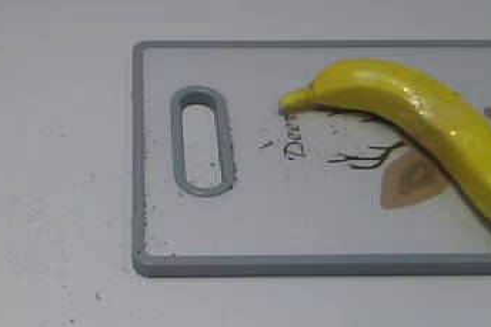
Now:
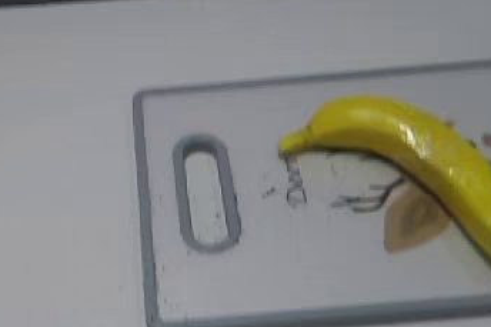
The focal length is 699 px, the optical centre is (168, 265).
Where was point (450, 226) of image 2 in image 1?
[448, 188]
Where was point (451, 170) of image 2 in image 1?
[453, 133]
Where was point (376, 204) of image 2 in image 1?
[374, 163]
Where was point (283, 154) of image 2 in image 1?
[283, 111]
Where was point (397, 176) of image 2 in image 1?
[397, 139]
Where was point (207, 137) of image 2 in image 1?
[207, 90]
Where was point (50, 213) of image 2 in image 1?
[40, 149]
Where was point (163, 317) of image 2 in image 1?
[150, 252]
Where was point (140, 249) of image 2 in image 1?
[131, 189]
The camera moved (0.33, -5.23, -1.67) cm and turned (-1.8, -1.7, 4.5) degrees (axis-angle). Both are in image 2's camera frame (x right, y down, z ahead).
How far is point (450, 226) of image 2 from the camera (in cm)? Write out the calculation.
In image 1: (448, 188)
Lens distortion: small
Without the rotation = (448, 188) rotated by (1.8, 1.7, -4.5) degrees = (466, 142)
Shift in y = 142 − 226 = -84 px
Pixels from centre = 142 − 265 = -123 px
Depth = (focal length × move down − pixels from centre × move ahead) / shift = (699 × (-5.23) − (-123) × (-1.67)) / (-84) = (-3655.77 − 205.41) / (-84) = -3861.18 / (-84) = 46.0 cm
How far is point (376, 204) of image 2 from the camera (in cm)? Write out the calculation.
In image 1: (374, 163)
Lens distortion: small
Without the rotation = (374, 163) rotated by (1.8, 1.7, -4.5) degrees = (388, 123)
Shift in y = 123 − 204 = -81 px
Pixels from centre = 123 − 265 = -142 px
Depth = (focal length × move down − pixels from centre × move ahead) / shift = (699 × (-5.23) − (-142) × (-1.67)) / (-81) = (-3655.77 − 237.14) / (-81) = -3892.91 / (-81) = 48.1 cm
